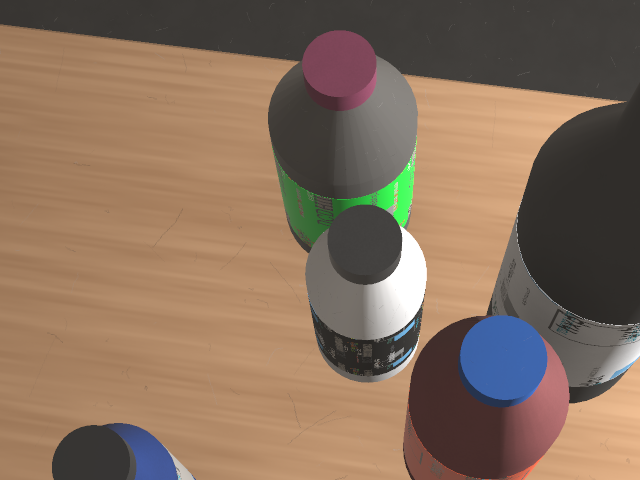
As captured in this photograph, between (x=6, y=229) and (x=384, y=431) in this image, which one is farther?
(x=6, y=229)

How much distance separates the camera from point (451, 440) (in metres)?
0.46

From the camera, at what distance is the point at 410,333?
1.831 ft

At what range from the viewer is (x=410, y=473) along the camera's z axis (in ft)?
1.93

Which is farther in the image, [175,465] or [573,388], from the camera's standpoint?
[573,388]

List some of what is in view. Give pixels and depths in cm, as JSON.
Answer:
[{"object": "bottle", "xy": [483, 402], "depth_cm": 42.9}]

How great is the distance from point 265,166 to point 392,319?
16.8 cm

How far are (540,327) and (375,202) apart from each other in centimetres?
9.8

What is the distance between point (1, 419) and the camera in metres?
0.62

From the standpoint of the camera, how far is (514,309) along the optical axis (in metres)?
0.52

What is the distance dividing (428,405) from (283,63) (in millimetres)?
273

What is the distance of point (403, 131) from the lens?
0.53 metres

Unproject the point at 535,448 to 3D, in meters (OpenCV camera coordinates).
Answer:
(0.082, 0.079, 0.462)

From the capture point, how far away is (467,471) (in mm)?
474

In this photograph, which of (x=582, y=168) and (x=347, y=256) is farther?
(x=347, y=256)

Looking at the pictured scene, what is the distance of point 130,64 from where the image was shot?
0.68m

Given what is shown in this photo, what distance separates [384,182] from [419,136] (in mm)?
126

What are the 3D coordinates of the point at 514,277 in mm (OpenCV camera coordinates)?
(80, 15, 501)
